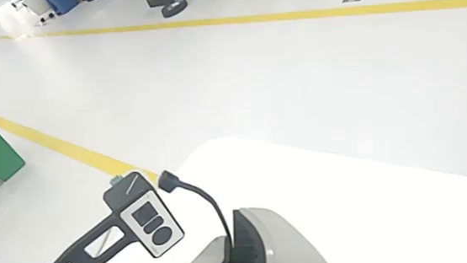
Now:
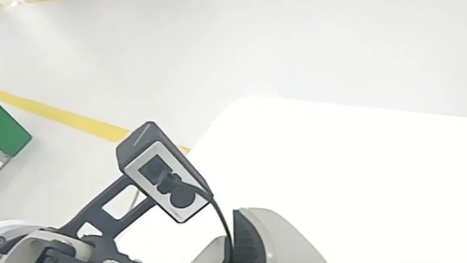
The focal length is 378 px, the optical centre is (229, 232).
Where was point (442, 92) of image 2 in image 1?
[420, 140]
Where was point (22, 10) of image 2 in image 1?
[30, 43]
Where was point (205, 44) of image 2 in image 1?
[200, 83]
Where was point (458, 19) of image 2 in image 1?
[435, 74]
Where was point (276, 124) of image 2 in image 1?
[244, 164]
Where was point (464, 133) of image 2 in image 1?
[413, 182]
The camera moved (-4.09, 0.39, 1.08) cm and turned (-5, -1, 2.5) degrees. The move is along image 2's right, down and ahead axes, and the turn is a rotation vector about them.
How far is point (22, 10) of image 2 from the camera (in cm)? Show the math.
Same point in image 1: (30, 43)
Lens distortion: small
With the camera's turn undone = (30, 43) rotated by (5, 1, -2.5) degrees = (20, 11)
Disparity in x = 20 - 22 = -2 px, too small to triangulate
Depth by eye: about 451.4 cm
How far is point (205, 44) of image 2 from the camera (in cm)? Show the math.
Same point in image 1: (200, 83)
Lens distortion: small
With the camera's turn undone = (200, 83) rotated by (5, 1, -2.5) degrees = (198, 45)
Disparity in x = 198 - 205 = -7 px, too small to triangulate
Depth by eye: about 224.1 cm
